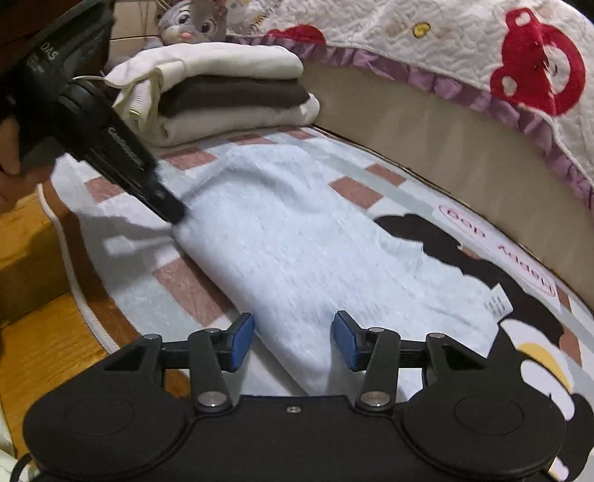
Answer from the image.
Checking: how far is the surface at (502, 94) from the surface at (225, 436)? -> 57.2 cm
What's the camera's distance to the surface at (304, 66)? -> 55.4 cm
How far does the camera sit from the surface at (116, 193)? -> 26.4 cm
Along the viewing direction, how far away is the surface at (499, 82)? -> 31.2 cm
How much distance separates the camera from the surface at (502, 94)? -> 31.8 cm
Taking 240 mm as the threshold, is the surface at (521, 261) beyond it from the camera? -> Yes
